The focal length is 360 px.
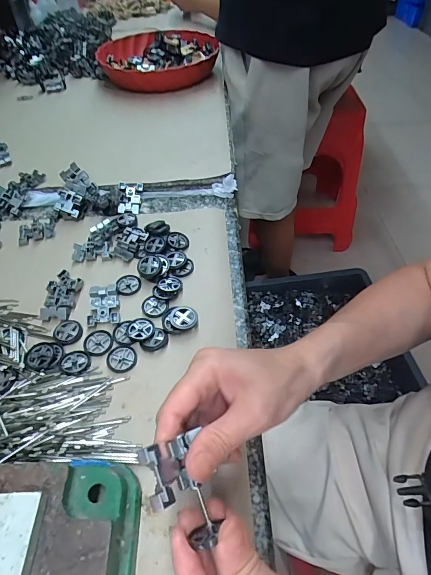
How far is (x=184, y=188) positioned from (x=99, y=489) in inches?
14.97

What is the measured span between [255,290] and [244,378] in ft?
2.621

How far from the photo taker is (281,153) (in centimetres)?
72.5

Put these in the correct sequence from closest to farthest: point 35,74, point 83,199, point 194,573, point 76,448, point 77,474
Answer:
point 194,573, point 77,474, point 76,448, point 83,199, point 35,74

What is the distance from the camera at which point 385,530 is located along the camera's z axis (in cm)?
36.0

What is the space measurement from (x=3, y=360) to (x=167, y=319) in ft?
0.517

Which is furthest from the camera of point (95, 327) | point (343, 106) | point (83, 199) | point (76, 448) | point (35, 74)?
point (343, 106)

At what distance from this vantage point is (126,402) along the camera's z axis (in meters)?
0.320

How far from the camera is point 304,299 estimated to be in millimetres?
1013

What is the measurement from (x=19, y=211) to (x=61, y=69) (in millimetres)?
458

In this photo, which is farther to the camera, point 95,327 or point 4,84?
point 4,84

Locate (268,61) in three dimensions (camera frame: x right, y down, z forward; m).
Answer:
(0.084, -0.358, 0.577)

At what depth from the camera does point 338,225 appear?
134.9 centimetres

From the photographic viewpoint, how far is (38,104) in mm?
709

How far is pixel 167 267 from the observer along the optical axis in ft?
1.349

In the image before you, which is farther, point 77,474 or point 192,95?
point 192,95

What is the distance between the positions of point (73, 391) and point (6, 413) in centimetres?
5.4

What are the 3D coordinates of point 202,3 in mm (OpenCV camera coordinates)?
(-35, -732, 941)

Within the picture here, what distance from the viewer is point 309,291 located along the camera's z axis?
1.036m

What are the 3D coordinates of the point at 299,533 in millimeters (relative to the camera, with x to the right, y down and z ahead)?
(103, 304, 451)

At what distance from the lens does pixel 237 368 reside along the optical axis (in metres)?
0.233

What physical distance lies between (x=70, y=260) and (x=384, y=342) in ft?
1.136
